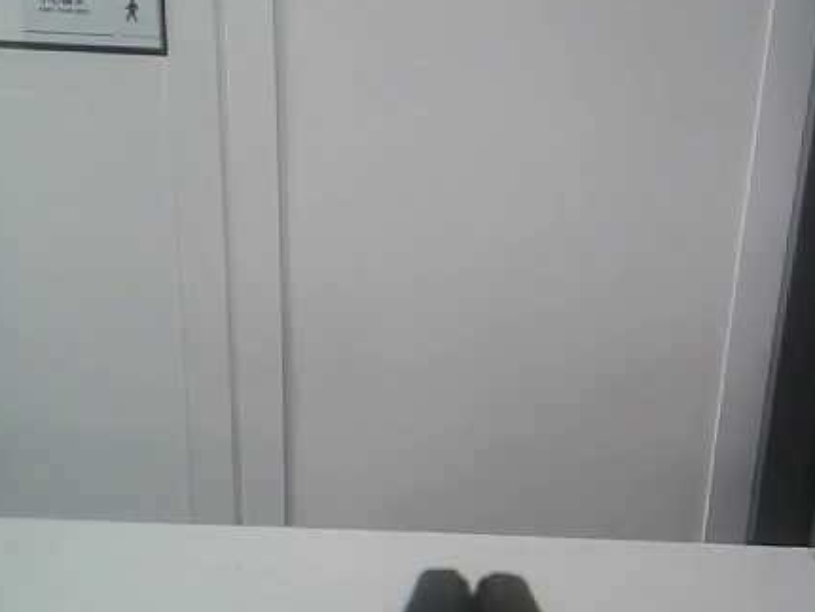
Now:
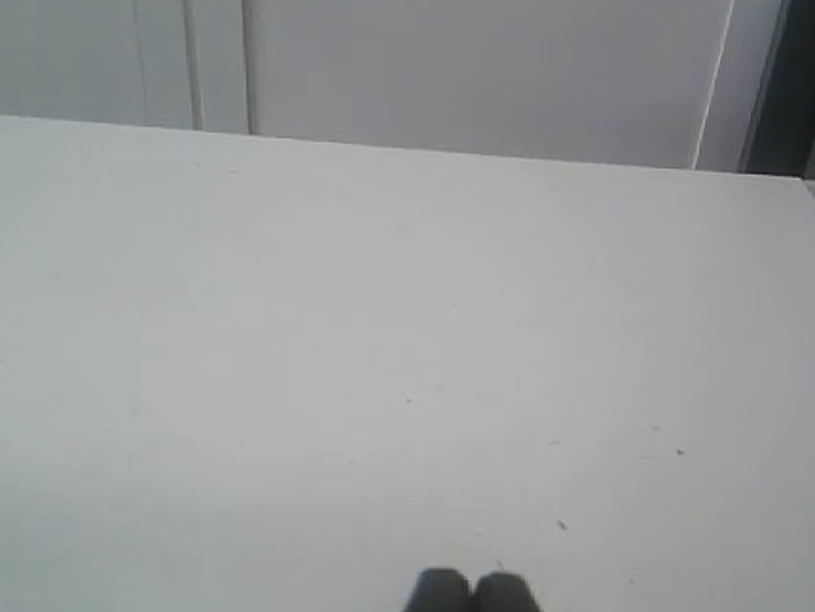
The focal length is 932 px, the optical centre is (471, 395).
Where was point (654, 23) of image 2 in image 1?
[651, 378]
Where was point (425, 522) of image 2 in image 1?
out of view
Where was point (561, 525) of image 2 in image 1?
out of view
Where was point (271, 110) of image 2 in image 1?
[302, 464]
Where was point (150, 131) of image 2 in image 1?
[190, 525]
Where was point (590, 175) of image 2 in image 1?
[600, 549]
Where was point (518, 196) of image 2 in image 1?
[532, 577]
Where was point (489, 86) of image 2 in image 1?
[503, 435]
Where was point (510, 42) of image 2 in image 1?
[521, 398]
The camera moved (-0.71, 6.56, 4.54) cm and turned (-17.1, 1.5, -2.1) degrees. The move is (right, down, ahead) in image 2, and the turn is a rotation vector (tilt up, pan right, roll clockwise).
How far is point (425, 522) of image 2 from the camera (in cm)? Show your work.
In image 1: out of view, so can't triangulate
Depth by eye ~ 37.2 cm
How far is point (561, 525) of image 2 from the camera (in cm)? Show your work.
In image 1: out of view, so can't triangulate
Depth by eye ~ 37.9 cm
